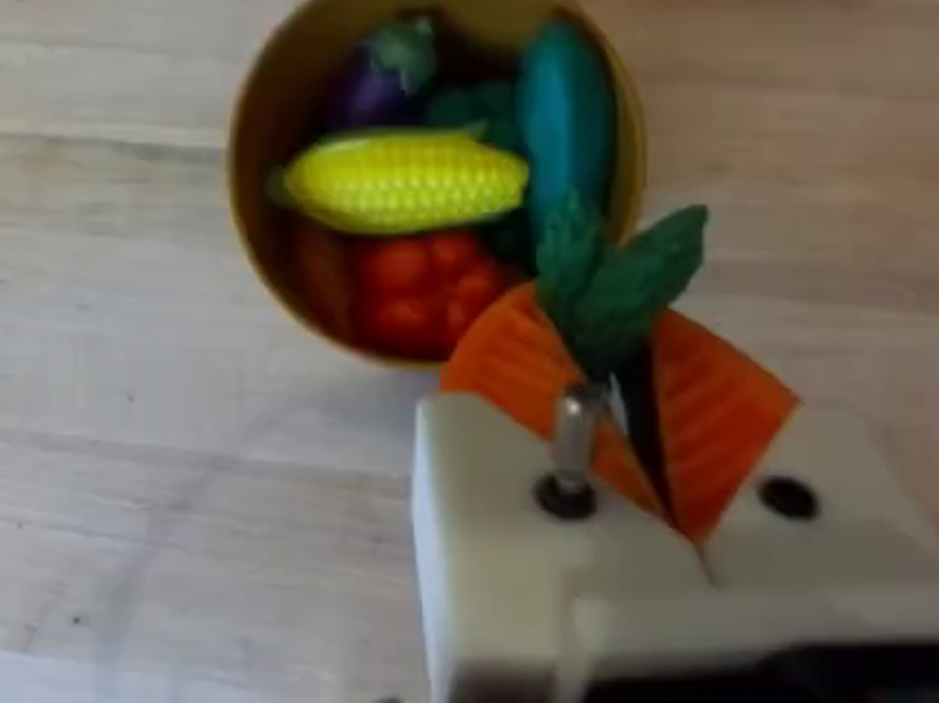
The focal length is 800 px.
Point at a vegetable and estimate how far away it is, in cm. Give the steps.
Position in the image: (388, 180)
Opposite edges: (281, 181), (524, 181)
Apparent size = 524 - 281 = 243 px
Physical size ~ 9.1 cm
Distance = focal length * physical size / apparent size = 800 * 9.1 / 243 = 30.0 cm
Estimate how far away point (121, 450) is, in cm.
35.6
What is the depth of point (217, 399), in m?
0.36
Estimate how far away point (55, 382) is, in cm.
36.6
